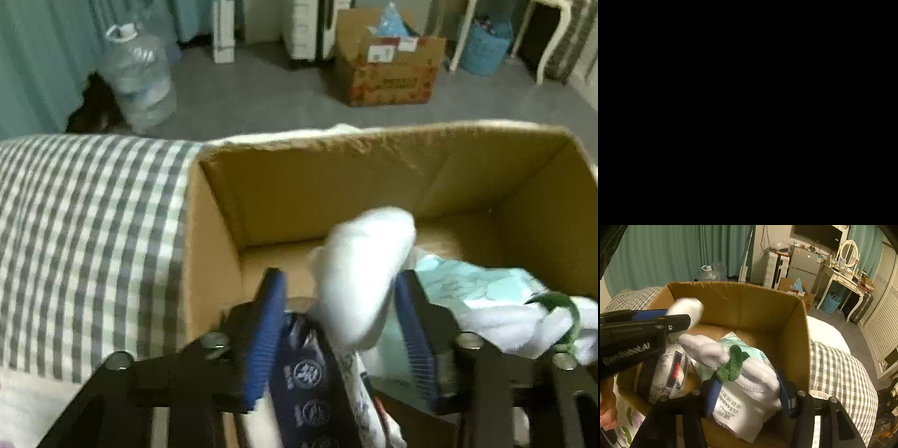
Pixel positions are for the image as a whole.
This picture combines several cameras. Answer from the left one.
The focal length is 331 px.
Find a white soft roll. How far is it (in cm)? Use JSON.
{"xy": [366, 268], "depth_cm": 10.7}
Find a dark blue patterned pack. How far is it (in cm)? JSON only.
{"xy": [313, 403], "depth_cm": 10.8}
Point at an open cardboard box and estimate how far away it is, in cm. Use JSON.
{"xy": [473, 179], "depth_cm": 20.1}
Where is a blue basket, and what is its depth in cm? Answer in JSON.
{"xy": [486, 48], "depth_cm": 161.6}
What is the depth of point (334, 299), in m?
0.102
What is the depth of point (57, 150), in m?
0.246
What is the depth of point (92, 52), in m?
1.394
